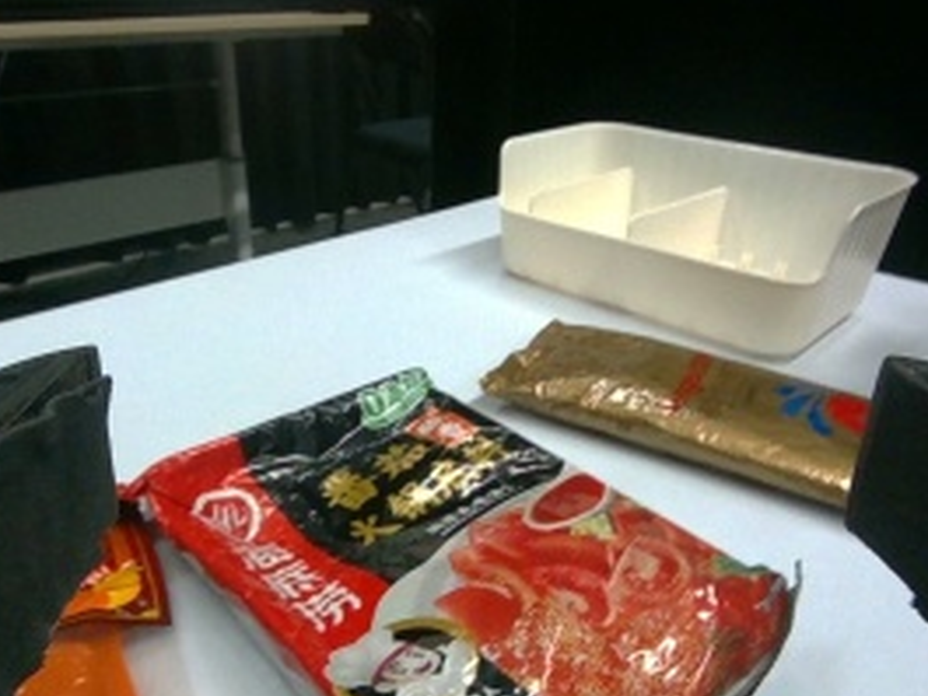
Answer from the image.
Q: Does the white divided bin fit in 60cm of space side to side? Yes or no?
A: yes
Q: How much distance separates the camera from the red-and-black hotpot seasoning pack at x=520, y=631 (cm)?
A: approximately 20.5cm
